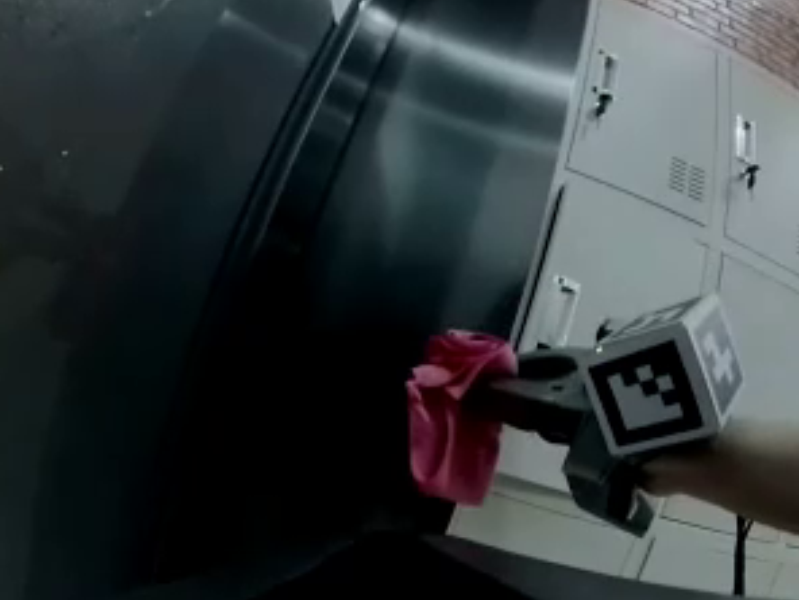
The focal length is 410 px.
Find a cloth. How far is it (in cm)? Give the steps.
Pixel: (457, 414)
Edges: (436, 497), (470, 333)
Apparent span = sqrt((470 - 436)^2 + (497 - 333)^2) = 167 px
Real span: about 13.4 cm
Distance from the camera = focal length * real span / apparent span = 410 * 13.4 / 167 = 32.9 cm
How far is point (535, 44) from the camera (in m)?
0.41
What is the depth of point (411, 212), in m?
0.38
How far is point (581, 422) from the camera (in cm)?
24.4
